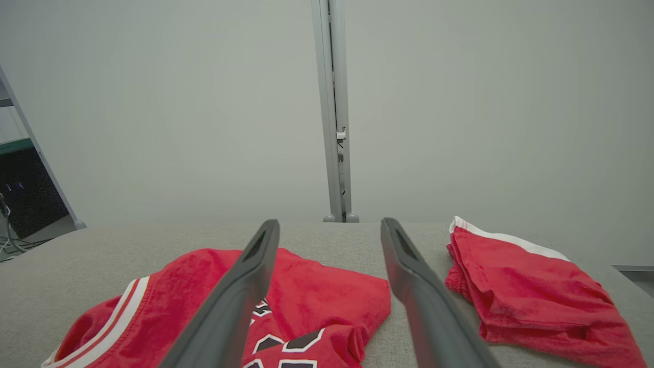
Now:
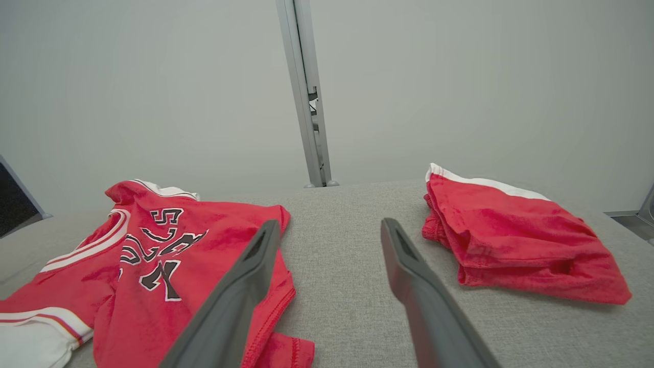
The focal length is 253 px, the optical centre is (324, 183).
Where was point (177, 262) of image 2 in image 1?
hidden
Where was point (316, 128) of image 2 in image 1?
[340, 157]
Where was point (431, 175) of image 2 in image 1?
[455, 227]
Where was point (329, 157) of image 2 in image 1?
[350, 189]
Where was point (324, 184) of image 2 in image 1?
[343, 214]
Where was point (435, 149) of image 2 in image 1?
[455, 190]
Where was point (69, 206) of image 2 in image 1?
[100, 214]
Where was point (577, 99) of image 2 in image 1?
[599, 152]
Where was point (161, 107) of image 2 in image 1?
[199, 132]
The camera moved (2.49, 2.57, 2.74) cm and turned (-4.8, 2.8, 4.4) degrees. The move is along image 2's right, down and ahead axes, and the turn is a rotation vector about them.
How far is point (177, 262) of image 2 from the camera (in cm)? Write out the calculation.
Same point in image 1: hidden, so can't triangulate
Estimated depth ≈ 23.7 cm
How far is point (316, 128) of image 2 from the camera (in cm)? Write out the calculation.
Same point in image 1: (340, 157)
Lens distortion: small
Corrected for the turn = (340, 157) rotated by (4.8, -2.8, -4.4) degrees = (325, 135)
Disparity in x = 325 - 316 = 9 px, too small to triangulate
Estimated depth ≈ 68.7 cm
